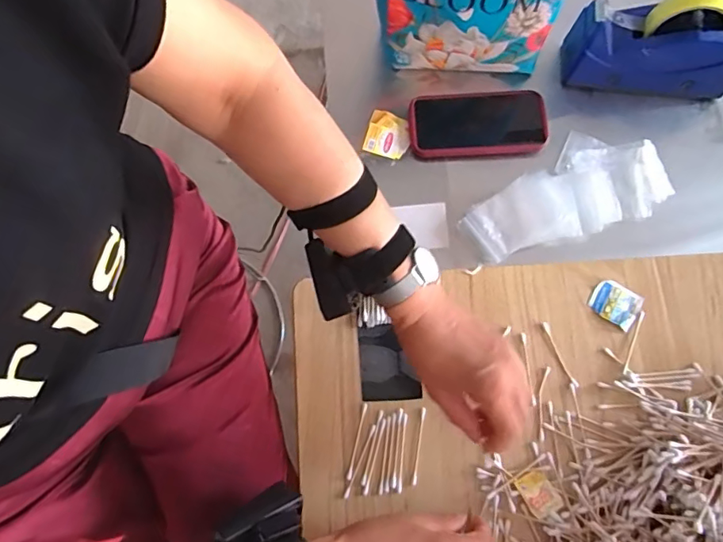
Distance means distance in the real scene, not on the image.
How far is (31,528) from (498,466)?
0.437m

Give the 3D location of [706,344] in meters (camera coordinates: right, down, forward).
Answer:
(0.360, 0.077, 0.529)

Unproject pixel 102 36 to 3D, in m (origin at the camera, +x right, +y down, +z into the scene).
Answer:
(-0.120, -0.108, 0.235)

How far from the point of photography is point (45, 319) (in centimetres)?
25.4

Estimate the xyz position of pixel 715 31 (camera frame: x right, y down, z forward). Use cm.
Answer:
(40.7, -27.6, 58.3)

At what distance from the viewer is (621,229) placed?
0.687m

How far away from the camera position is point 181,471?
45.9cm

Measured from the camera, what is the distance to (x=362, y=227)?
39.0 cm

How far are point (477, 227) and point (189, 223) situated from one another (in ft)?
1.073

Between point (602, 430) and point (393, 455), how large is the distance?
0.209 m

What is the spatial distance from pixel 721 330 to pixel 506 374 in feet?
0.993

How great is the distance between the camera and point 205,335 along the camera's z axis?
1.546ft

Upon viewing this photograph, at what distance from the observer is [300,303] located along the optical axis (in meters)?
0.536

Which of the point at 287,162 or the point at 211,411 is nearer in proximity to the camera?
the point at 287,162

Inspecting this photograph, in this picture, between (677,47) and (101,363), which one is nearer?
(101,363)

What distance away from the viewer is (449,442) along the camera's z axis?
0.502 meters

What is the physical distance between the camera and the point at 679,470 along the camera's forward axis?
446mm

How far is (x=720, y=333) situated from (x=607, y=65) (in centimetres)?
34.6

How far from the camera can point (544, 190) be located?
612 millimetres

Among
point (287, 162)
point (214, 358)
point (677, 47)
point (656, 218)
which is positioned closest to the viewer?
point (287, 162)

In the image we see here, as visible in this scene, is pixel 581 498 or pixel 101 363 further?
pixel 581 498

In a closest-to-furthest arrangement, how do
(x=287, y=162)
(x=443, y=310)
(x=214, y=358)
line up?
(x=287, y=162) < (x=443, y=310) < (x=214, y=358)

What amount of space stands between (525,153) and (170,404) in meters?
0.504
